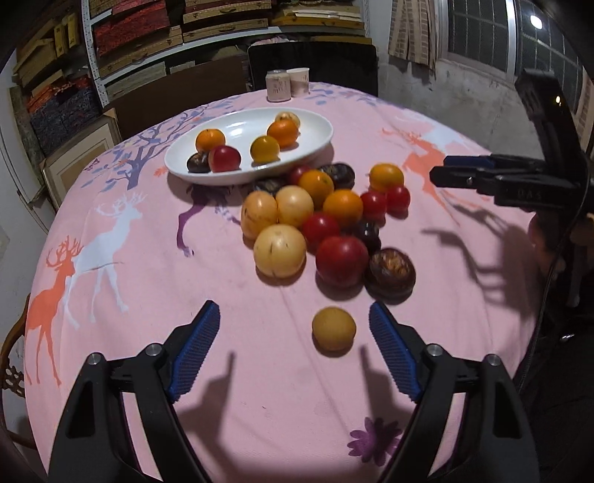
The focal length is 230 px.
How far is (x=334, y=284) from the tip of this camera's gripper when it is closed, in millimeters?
41

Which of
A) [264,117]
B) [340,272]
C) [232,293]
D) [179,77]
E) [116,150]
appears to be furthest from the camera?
[179,77]

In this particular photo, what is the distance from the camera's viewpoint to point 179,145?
0.32 m

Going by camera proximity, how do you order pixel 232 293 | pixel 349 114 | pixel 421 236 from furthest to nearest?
pixel 349 114 > pixel 421 236 > pixel 232 293

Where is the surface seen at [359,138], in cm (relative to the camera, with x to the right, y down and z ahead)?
(11.1, -18.0, 34.4)

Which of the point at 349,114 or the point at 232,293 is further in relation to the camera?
the point at 349,114

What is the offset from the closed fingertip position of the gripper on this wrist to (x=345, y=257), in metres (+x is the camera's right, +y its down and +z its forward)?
(0.036, -0.026, 0.021)

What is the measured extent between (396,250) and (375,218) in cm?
5.0

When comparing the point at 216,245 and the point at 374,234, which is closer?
the point at 374,234

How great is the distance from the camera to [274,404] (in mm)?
116

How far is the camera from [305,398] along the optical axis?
118 millimetres

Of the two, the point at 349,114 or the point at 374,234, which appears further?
the point at 349,114

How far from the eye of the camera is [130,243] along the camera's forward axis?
0.722ft

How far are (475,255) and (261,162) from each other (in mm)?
269

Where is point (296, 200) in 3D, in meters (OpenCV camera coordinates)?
(0.002, -0.038, 0.193)

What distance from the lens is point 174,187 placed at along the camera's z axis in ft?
0.93

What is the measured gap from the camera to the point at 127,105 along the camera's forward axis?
879 millimetres

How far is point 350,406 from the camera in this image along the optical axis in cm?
11.1

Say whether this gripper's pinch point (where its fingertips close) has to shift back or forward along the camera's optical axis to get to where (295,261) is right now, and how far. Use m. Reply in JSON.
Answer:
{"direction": "forward", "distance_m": 0.038}

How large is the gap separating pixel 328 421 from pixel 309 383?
0.094ft

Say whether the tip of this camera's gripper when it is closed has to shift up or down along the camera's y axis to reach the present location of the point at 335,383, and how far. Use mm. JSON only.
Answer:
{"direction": "down", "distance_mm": 52}

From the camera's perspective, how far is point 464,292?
0.495 ft

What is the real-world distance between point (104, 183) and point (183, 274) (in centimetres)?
36.2

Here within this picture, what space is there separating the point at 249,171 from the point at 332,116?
0.996 ft

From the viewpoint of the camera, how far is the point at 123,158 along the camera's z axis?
16.06 inches

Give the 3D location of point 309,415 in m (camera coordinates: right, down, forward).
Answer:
(0.010, 0.103, 0.110)

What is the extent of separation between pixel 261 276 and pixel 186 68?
1469mm
